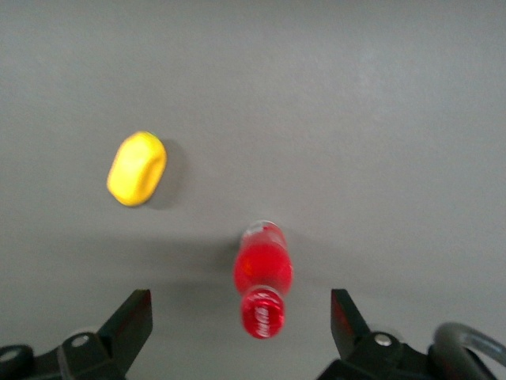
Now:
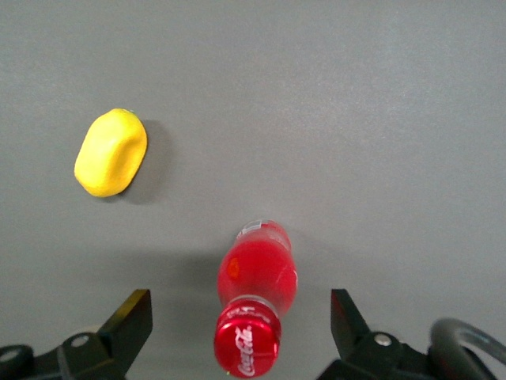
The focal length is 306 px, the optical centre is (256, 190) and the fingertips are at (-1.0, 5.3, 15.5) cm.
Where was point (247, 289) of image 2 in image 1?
[259, 281]
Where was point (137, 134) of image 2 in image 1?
[159, 153]
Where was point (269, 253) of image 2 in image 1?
[272, 254]
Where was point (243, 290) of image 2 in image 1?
[256, 282]
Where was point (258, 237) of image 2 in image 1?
[263, 240]
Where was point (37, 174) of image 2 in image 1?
[72, 185]
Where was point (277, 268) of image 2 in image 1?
[278, 265]
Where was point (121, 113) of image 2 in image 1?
[146, 137]
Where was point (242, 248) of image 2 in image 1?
[251, 250]
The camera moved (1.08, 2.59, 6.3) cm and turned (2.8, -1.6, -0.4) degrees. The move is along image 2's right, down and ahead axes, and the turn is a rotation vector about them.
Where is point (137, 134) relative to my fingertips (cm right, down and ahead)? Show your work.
In image 1: (159, 153)
Lens distortion: small
With the camera's turn undone = (159, 153) rotated by (-2.8, 1.6, 0.4) degrees = (169, 168)
Shift in y = 168 - 134 = 34 px
Pixels from centre = 168 - 190 = -22 px
Depth = (focal length × move down - pixels from centre × move ahead) / shift = (306 × 2.59 - (-22) × 6.3) / 34 = (792.54 - (-138.6)) / 34 = 931.14 / 34 = 27.4 cm
Right of the camera ≈ -10.8 cm
Down from the camera ≈ -5.1 cm
From the fingertips = (right, down, depth) - fingertips = (-10.8, -5.1, 27.4) - (-1.0, 5.3, 15.5) = (-9.8, -10.4, 11.9) cm
Is that point where the fingertips would close? no
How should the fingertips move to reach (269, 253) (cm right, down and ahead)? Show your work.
In image 1: (272, 254)
Lens distortion: small
With the camera's turn undone = (272, 254) rotated by (-2.8, 1.6, 0.4) degrees = (280, 270)
Shift in y = 270 - 253 = 17 px
Pixels from centre = 270 - 190 = 80 px
Depth = (focal length × move down - pixels from centre × move ahead) / shift = (306 × 2.59 - 80 × 6.3) / 17 = (792.54 - 504) / 17 = 288.54 / 17 = 17.0 cm
Right of the camera = (x - centre x) × depth / focal length = (269 - 256) × 17.0 / 306 = 0.7 cm
Down from the camera = (y - centre y) × depth / focal length = (253 - 190) × 17.0 / 306 = 3.5 cm
From the fingertips = (right, down, depth) - fingertips = (0.7, 3.5, 17.0) - (-1.0, 5.3, 15.5) = (1.7, -1.8, 1.5) cm
Is that point where the fingertips would close? no
